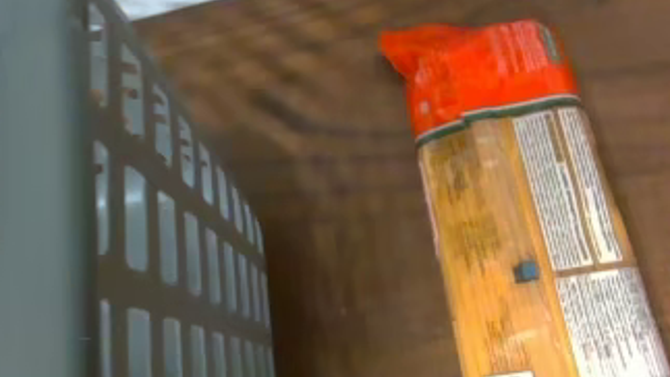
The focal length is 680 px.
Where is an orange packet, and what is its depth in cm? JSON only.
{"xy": [546, 301], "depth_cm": 29.8}
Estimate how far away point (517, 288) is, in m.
0.304
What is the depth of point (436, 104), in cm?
33.9
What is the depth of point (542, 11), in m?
0.366
